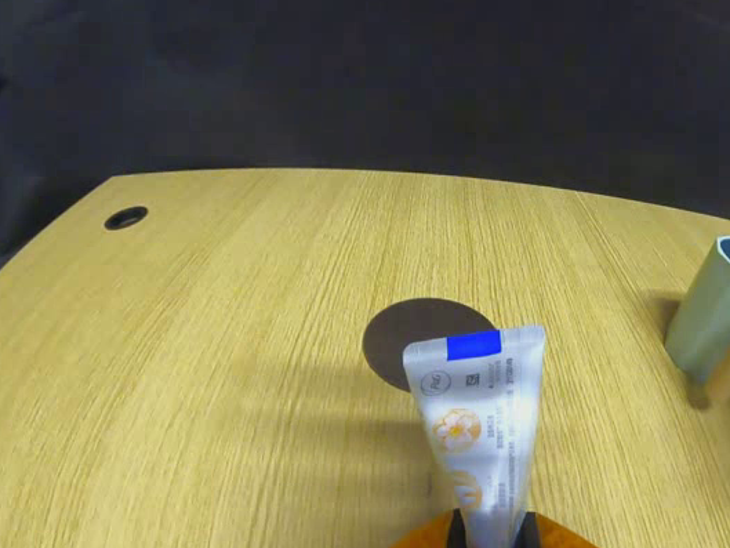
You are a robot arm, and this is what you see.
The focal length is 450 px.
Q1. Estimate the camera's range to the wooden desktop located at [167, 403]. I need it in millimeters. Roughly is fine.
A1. approx. 297 millimeters

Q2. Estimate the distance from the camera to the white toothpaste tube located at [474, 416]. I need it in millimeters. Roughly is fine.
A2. approx. 114 millimeters

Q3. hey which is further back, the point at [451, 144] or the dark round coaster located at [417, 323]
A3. the point at [451, 144]

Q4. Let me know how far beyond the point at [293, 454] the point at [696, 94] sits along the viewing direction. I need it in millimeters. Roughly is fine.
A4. approx. 198 millimeters

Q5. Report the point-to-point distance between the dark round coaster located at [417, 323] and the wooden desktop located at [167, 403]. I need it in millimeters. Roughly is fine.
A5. approx. 215 millimeters

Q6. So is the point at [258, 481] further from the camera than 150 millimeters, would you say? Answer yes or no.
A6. yes

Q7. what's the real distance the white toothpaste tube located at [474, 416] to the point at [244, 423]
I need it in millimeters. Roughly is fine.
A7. approx. 216 millimeters

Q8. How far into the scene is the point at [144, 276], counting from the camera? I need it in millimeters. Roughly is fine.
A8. approx. 441 millimeters

